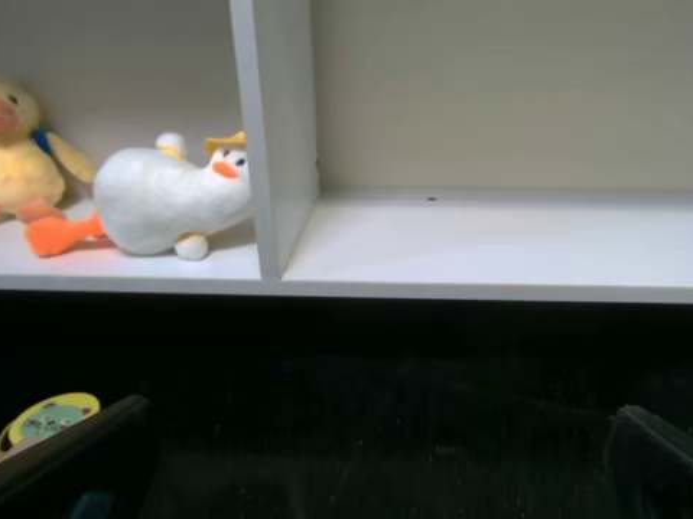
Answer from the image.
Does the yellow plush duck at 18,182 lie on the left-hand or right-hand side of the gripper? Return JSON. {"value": "left"}
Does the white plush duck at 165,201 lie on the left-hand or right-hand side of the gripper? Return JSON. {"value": "left"}
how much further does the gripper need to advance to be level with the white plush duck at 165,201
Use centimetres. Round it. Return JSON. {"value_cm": 22}
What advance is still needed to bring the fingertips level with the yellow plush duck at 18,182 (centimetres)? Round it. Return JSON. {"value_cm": 29}
